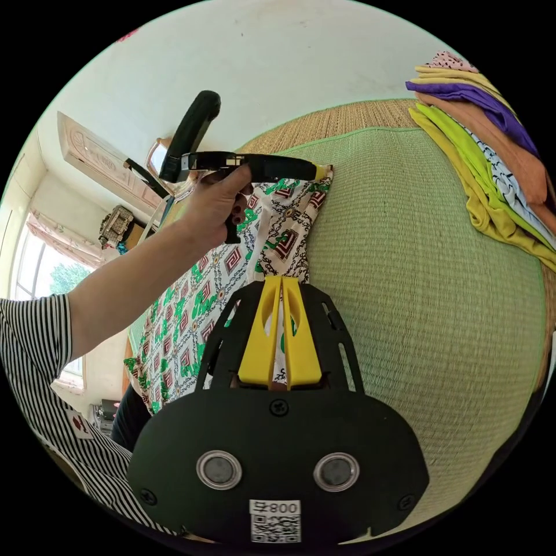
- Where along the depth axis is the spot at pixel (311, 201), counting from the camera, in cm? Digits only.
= 20.6
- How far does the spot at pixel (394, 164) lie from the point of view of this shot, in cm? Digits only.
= 16.3
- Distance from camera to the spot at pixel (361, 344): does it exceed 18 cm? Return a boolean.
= false
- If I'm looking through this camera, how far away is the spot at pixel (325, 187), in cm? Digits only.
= 21.2
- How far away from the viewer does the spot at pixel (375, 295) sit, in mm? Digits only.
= 135
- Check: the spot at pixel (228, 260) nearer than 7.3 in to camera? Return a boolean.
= false
